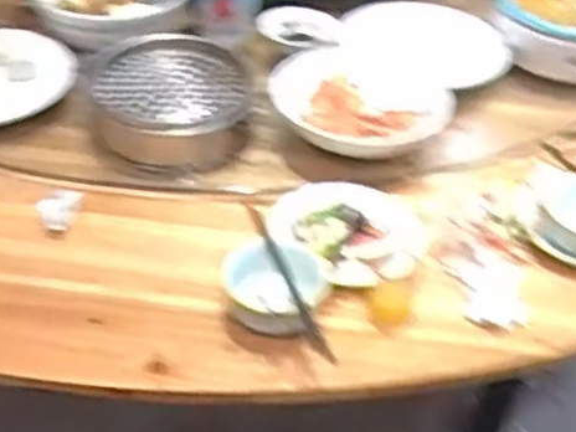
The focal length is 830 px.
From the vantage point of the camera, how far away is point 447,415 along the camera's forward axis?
1597 mm

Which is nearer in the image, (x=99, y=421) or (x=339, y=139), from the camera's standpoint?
(x=339, y=139)

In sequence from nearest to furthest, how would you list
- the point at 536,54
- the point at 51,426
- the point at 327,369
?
the point at 327,369, the point at 536,54, the point at 51,426

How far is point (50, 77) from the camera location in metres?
1.16

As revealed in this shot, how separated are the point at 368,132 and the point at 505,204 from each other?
0.654 feet

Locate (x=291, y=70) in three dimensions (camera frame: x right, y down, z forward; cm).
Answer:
(0.4, -19.9, 114.1)

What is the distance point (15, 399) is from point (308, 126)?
82.2 cm

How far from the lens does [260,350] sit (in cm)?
86.5

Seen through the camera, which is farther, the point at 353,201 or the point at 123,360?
the point at 353,201

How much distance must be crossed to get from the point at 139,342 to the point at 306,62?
479 mm

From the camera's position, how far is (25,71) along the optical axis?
46.55 inches

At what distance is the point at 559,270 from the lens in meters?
0.98

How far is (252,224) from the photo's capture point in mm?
1002

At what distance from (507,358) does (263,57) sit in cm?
64.3

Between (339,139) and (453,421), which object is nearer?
(339,139)

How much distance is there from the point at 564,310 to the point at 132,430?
951mm

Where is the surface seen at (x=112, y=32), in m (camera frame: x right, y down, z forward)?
(-0.241, -0.251, 1.141)

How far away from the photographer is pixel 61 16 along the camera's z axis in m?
1.16

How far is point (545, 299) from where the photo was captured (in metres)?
0.93

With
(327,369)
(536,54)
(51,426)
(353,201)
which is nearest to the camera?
(327,369)

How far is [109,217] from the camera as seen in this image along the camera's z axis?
1.00 meters

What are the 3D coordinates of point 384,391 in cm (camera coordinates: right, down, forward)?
(9.6, 17.5, 83.2)

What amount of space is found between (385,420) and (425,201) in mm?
704
